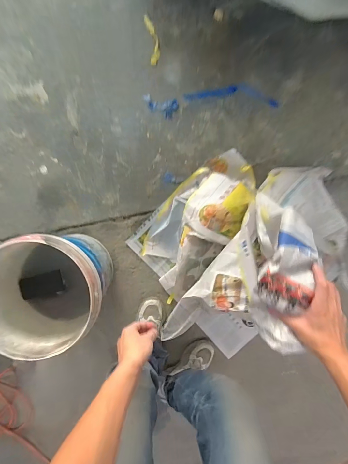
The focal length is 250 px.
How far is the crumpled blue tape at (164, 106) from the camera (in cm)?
96.0
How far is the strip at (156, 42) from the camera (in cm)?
94.7
